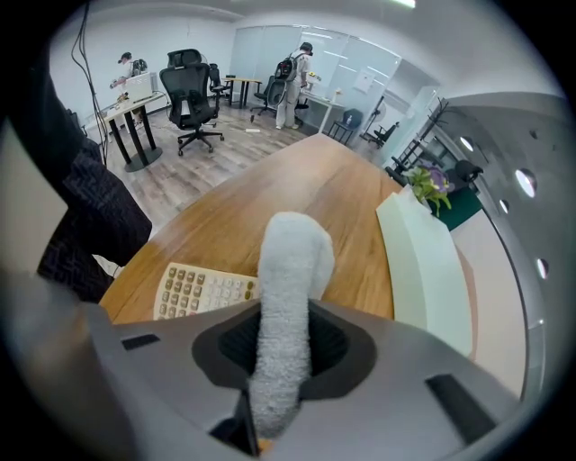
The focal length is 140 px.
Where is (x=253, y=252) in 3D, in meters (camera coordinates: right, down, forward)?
(-0.044, 0.029, 0.165)

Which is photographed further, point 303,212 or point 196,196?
point 196,196

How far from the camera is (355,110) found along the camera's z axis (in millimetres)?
2102

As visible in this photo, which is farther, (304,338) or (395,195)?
(395,195)

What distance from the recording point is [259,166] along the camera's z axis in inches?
9.99

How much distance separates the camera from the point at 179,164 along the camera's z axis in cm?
109.5

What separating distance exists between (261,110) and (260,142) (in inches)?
59.02

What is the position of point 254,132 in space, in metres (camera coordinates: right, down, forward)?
(-0.517, -1.439, 1.743)

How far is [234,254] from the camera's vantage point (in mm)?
157

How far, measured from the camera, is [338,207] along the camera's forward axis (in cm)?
25.1

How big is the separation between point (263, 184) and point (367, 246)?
0.707 ft

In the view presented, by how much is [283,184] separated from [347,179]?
182mm

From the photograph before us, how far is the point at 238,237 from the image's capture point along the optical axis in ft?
0.556

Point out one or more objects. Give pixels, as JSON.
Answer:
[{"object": "calculator", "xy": [202, 291]}]

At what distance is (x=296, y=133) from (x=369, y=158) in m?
1.660

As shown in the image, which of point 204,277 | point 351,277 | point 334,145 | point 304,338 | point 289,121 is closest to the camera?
point 304,338

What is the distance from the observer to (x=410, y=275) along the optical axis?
165mm

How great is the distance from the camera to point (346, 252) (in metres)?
0.204
